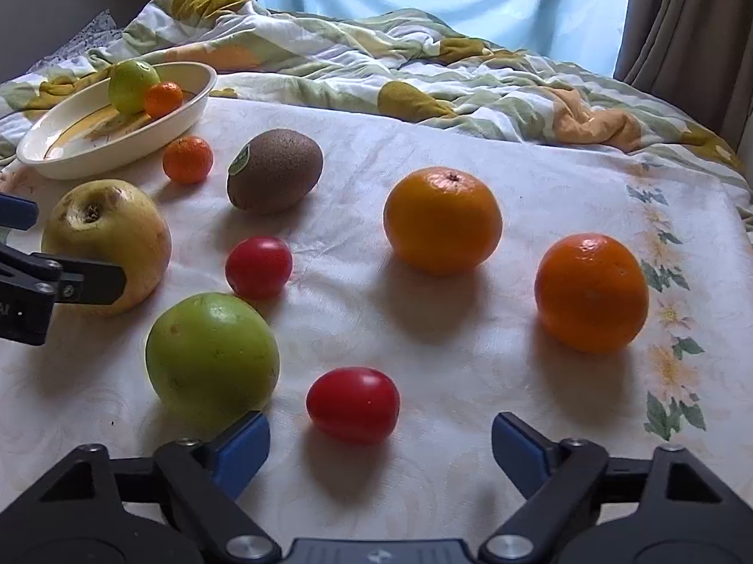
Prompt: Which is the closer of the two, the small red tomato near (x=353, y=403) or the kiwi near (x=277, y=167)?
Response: the small red tomato

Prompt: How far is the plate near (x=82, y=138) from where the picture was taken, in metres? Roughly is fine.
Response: 0.32 metres

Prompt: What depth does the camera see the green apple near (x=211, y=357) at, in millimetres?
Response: 141 millimetres

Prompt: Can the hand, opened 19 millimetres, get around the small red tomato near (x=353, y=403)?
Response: no

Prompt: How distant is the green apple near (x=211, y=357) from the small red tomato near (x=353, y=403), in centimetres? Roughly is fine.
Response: 5 centimetres

